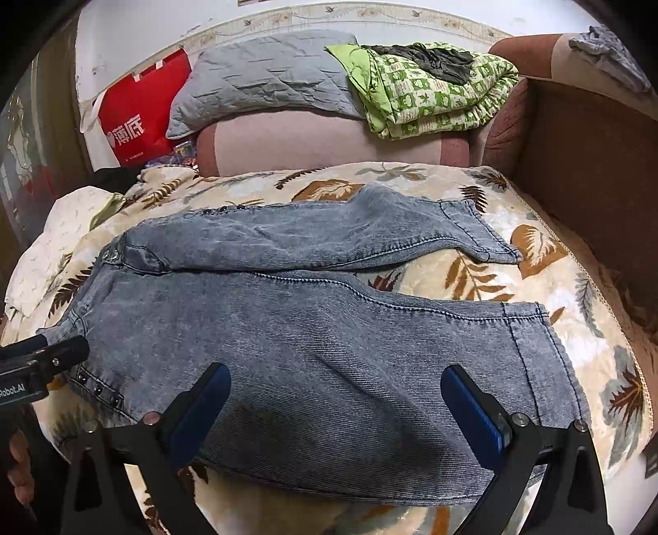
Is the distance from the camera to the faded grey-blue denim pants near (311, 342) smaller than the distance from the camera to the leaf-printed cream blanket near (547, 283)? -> Yes
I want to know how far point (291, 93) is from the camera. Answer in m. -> 0.485
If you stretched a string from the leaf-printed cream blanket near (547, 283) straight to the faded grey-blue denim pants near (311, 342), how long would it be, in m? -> 0.295
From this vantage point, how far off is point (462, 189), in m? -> 0.431
